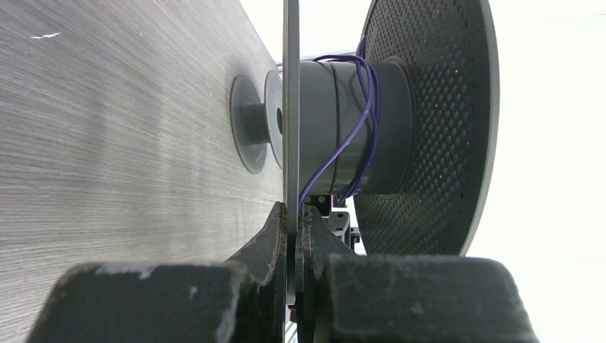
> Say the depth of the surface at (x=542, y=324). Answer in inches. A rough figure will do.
The surface at (x=542, y=324) sits about 29 inches away.
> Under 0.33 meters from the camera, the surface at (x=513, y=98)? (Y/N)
N
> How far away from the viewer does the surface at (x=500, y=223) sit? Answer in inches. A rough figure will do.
I'd say 31 inches.
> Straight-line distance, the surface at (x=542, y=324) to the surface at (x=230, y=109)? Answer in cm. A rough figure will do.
That's roughly 88 centimeters.
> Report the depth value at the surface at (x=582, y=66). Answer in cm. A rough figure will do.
I'd estimate 78 centimeters.
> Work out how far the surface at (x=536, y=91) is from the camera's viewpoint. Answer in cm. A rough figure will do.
Depth: 79 centimeters.
